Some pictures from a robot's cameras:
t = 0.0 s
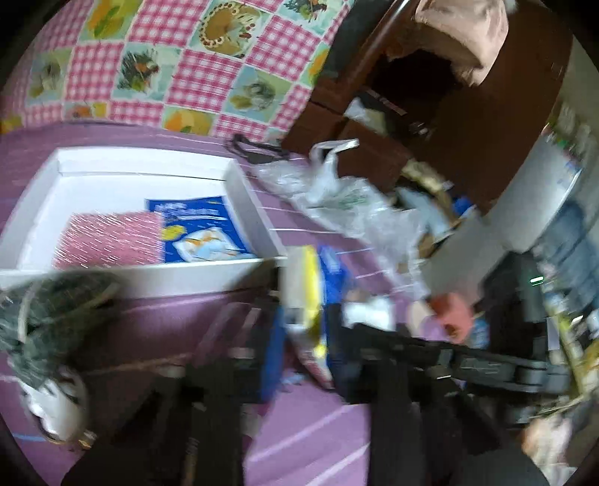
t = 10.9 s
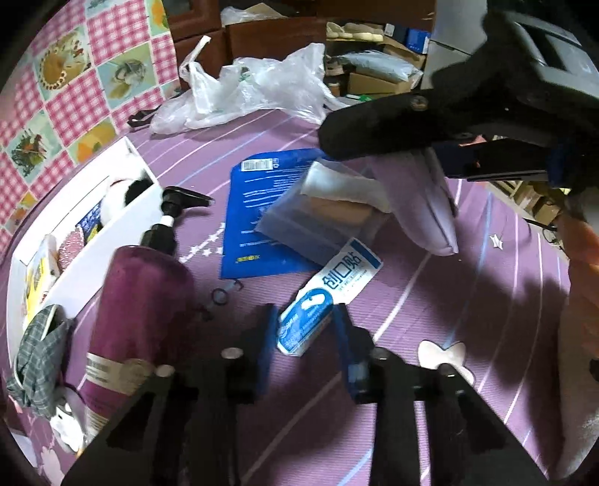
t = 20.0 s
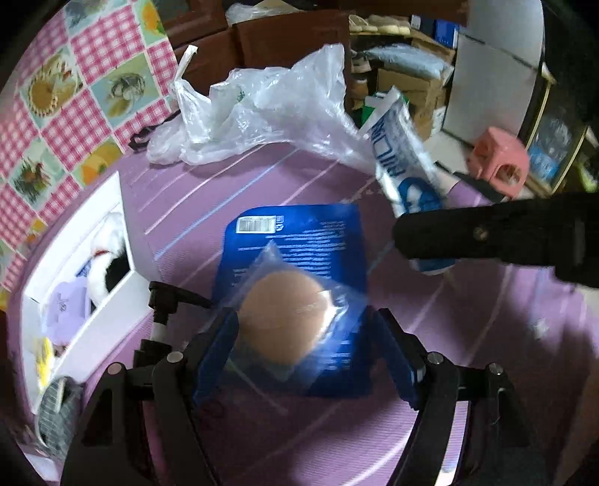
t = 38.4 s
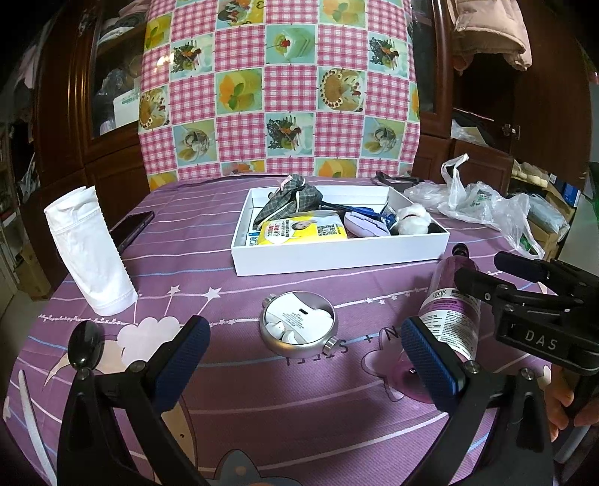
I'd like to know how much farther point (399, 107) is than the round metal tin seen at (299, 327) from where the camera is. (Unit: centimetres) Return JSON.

{"answer_cm": 30.8}

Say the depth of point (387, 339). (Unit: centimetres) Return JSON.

{"answer_cm": 17.6}

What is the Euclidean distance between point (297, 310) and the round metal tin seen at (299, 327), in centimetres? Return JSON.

{"answer_cm": 1.8}

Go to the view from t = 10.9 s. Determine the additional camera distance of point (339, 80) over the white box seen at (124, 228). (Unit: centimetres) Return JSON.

{"answer_cm": 74.8}

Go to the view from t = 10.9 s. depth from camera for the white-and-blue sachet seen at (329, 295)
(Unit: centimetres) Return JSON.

{"answer_cm": 13.2}

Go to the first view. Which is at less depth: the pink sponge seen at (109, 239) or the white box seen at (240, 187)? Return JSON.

{"answer": "pink sponge"}

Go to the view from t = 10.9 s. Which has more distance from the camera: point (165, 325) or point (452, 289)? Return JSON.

{"answer": "point (452, 289)"}

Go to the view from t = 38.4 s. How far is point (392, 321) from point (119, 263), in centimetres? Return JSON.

{"answer_cm": 28.1}

